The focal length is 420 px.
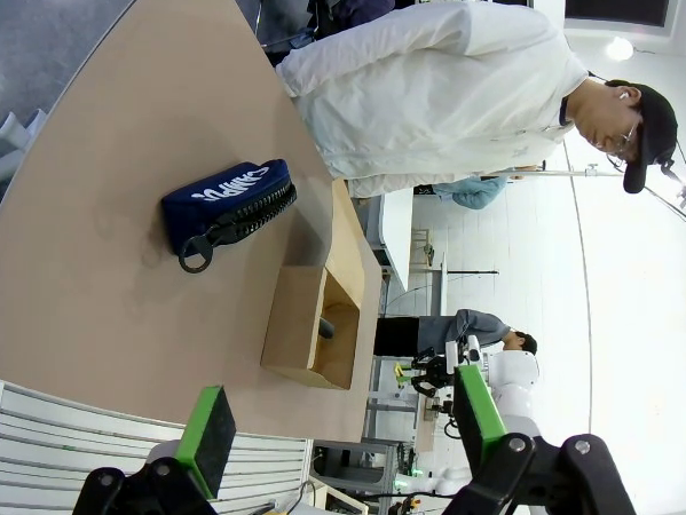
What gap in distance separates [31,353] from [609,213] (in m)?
5.382

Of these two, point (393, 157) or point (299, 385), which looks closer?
point (299, 385)

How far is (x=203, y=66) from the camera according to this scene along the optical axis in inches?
19.87

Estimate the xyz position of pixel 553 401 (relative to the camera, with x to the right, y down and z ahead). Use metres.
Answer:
(2.196, 1.478, 3.754)

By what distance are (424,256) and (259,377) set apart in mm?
3668

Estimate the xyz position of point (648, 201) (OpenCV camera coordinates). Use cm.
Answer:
(381.5, -71.4, 416.4)

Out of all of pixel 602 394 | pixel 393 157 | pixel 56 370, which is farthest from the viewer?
pixel 602 394

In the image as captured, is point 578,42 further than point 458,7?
Yes

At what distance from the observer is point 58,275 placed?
12.42 inches

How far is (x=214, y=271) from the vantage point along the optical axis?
0.553m

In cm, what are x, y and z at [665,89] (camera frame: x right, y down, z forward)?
(428.7, -225.0, 398.0)

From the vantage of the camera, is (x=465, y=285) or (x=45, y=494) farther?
(x=465, y=285)

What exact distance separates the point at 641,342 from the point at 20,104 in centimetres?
519.6

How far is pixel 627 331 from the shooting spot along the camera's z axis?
373.3 centimetres

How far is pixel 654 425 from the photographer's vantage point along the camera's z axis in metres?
3.197

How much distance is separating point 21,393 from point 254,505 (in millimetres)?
677

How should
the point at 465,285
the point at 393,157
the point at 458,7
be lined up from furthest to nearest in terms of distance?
the point at 465,285 > the point at 393,157 > the point at 458,7

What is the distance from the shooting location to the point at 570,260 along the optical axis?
427.9 cm

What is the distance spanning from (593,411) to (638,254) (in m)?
1.886

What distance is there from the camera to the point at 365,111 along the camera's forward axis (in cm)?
82.6

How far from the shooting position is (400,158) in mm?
909

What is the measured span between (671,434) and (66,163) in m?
4.988

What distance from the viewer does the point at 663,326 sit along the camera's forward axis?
3.568 m
